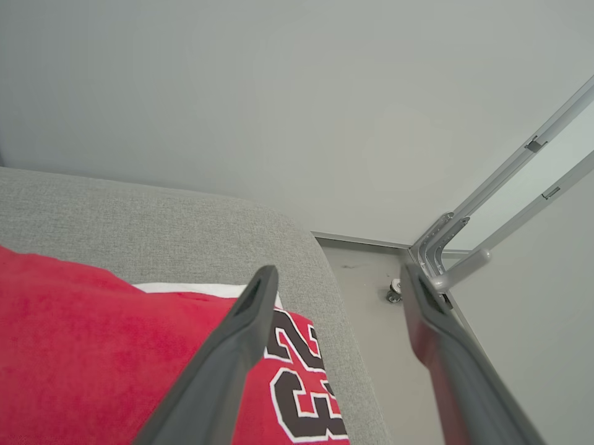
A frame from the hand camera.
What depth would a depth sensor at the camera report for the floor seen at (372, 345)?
74.0 centimeters.
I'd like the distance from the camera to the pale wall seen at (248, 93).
47.6 centimeters.
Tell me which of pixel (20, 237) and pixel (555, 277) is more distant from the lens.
Pixel (555, 277).
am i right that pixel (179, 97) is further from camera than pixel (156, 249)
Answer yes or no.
Yes.
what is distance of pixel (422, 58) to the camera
46.5 centimeters.
